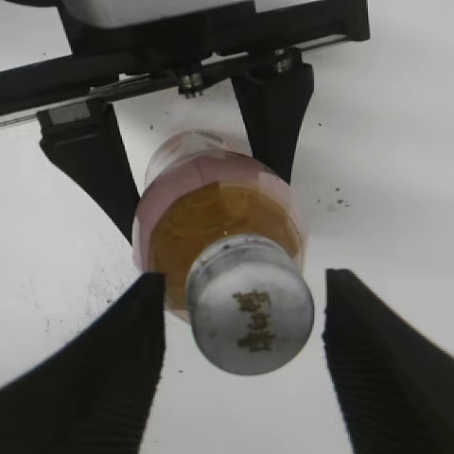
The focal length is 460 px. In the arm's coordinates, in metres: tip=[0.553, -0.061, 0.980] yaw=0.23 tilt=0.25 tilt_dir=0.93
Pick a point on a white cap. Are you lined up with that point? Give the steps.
White cap: pixel (251, 305)
Spot straight below the gripper: (248, 306)
Offset right in the image ≈ -0.003 m
Offset up in the image ≈ 0.007 m
Image right, in the arm's axes = (cos(yaw), sin(yaw)) = (cos(0.23), sin(0.23)) = (0.974, 0.228)
Image up, in the arm's axes = (-sin(yaw), cos(yaw)) = (-0.228, 0.974)
Move = offset right × image right + offset up × image up = -0.003 × (0.974, 0.228) + 0.007 × (-0.228, 0.974) = (-0.005, 0.006) m
Target = tip + move = (0.553, -0.061) + (-0.005, 0.006) = (0.548, -0.055) m
Length of the move = √((-0.005)² + 0.006²) = 0.008 m
Lined up (within 0.02 m)? 0.008 < 0.02, so yes
